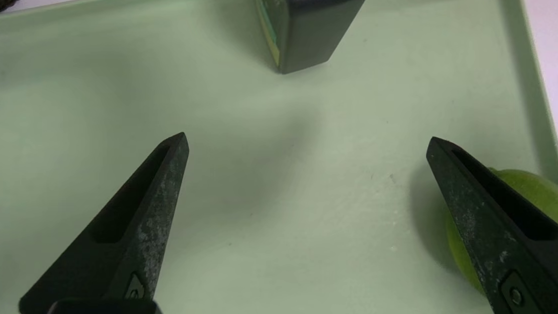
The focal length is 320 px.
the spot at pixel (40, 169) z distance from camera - 20.6 centimetres
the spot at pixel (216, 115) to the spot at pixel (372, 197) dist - 11.6 centimetres
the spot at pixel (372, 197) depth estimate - 21.3 centimetres
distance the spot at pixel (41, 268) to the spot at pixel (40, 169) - 6.3 centimetres
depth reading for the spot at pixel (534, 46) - 21.2 centimetres
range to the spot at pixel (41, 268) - 20.4 centimetres
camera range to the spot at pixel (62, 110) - 20.7 centimetres
